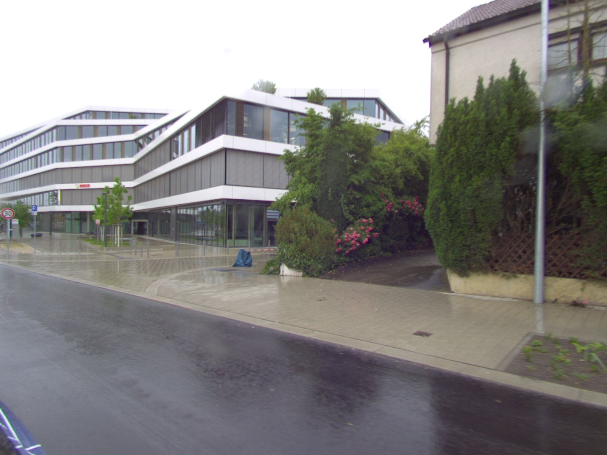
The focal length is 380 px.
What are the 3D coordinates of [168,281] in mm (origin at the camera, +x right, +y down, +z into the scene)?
(-3990, 1551, 11229)

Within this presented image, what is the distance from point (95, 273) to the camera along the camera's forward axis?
13.8 m

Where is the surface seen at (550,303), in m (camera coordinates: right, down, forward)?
(4.57, 1.37, 7.02)

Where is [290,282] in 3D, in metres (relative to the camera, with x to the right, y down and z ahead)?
(-0.40, 1.64, 11.53)

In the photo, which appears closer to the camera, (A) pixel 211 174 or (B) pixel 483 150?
(B) pixel 483 150

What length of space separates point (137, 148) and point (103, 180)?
10.3m

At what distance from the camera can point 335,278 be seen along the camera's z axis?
10923mm

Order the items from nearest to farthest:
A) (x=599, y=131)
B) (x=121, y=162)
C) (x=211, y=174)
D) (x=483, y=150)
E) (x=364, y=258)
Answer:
(x=599, y=131), (x=483, y=150), (x=364, y=258), (x=211, y=174), (x=121, y=162)

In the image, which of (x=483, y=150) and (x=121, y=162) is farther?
(x=121, y=162)

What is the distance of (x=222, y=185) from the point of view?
108ft

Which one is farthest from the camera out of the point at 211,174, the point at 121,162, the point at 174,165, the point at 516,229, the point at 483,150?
the point at 121,162

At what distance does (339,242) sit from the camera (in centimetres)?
1226

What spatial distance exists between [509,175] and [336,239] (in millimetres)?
5901

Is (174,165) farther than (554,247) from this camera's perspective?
Yes

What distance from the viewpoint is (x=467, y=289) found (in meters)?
8.07

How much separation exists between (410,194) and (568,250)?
9.55 meters

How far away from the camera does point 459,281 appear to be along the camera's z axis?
822 cm

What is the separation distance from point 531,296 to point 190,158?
37.1 meters

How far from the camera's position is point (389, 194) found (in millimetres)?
14007

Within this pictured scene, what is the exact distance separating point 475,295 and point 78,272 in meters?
13.3

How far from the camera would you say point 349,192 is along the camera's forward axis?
518 inches

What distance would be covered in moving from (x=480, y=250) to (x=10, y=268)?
59.4 feet

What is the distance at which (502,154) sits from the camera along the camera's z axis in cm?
701
